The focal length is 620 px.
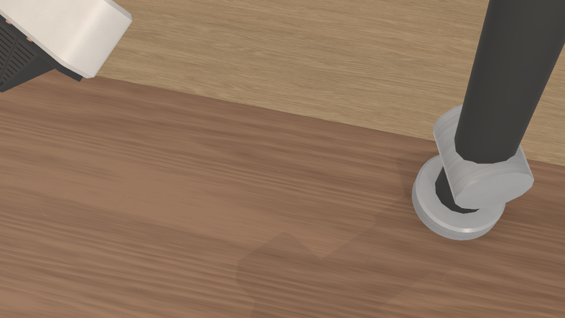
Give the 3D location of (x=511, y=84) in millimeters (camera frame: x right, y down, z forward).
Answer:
(213, -69, 573)

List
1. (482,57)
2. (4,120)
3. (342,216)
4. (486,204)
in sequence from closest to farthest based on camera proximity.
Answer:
(482,57) → (486,204) → (342,216) → (4,120)

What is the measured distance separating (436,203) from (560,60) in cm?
147.2

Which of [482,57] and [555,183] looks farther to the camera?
[555,183]

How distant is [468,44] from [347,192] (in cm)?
139.2

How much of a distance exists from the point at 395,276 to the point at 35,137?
562mm

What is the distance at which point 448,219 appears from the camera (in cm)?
82.4

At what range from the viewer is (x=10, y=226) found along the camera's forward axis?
852 millimetres

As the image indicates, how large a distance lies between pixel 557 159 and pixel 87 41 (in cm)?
171.0

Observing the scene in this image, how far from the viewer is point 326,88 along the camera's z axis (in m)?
2.00

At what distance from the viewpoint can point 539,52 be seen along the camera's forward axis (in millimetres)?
529

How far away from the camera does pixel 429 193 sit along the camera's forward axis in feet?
2.77

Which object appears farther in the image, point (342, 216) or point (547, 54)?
point (342, 216)

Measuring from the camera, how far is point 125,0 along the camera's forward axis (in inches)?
85.74

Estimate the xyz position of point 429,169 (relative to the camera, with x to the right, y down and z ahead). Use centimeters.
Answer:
(20.5, 1.5, 86.1)

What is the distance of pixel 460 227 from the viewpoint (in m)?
0.82

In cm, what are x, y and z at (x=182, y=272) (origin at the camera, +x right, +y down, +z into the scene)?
(-13.3, 15.1, 82.1)

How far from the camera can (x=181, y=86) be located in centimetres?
199.6

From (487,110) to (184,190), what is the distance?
17.40 inches

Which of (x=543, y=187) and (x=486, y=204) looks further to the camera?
(x=543, y=187)

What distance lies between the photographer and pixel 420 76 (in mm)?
2023

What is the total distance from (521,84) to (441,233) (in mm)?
320

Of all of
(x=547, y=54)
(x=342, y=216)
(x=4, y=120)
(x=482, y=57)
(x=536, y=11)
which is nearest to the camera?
(x=536, y=11)
